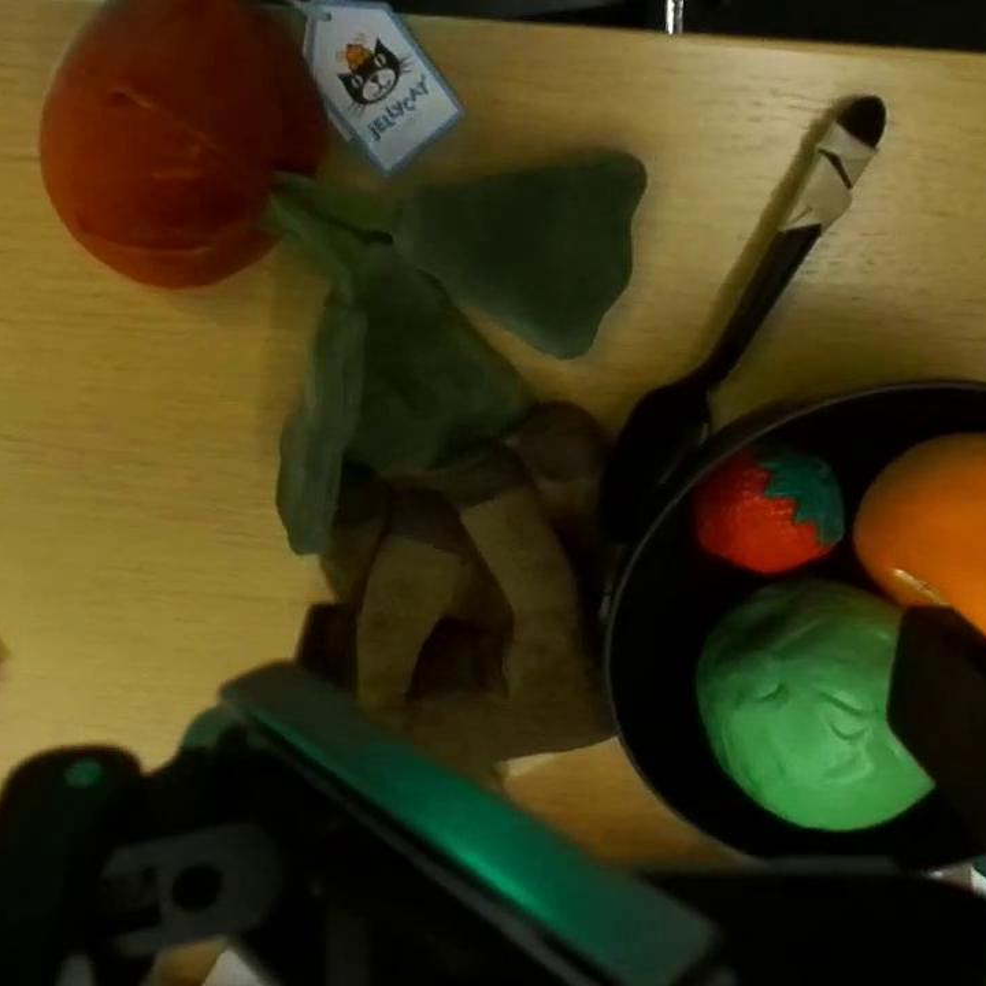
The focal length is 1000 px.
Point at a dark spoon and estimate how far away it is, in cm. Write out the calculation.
Location: (663, 433)
Edges: (601, 524), (884, 104)
Size in the image = sqrt((884 - 601)^2 + (524 - 104)^2) = 506 px
Actual size ≈ 15.6 cm
Distance = focal length * actual size / size in the image = 1000 * 15.6 / 506 = 30.8 cm
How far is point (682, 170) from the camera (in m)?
0.316
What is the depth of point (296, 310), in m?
0.344
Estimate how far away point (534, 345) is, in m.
0.329
